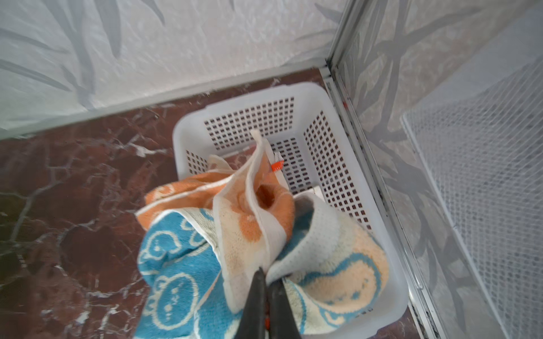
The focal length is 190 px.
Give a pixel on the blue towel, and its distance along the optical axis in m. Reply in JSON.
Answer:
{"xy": [170, 264], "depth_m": 0.227}

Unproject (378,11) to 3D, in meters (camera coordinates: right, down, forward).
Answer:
(0.211, -0.275, 0.352)

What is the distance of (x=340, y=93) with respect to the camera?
50.3 centimetres

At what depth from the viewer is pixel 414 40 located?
0.994 ft

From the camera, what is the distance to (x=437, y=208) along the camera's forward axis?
33.1 cm

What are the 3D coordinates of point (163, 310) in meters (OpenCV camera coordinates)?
(-0.108, 0.140, 0.204)

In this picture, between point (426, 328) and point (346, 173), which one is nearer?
point (346, 173)

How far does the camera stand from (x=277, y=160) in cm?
39.0

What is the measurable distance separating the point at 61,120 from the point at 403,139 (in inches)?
29.14

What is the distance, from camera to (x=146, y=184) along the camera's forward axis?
1.290 feet

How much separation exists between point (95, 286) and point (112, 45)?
0.411 metres

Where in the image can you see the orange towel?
[244, 223]

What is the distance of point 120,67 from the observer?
387 millimetres

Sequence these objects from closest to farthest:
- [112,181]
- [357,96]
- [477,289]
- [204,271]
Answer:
1. [204,271]
2. [477,289]
3. [112,181]
4. [357,96]

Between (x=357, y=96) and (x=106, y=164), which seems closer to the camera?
(x=106, y=164)

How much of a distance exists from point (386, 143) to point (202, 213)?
398 mm

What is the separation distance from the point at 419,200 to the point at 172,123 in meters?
0.528

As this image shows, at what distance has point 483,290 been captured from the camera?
0.550ft

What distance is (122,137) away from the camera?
419 mm
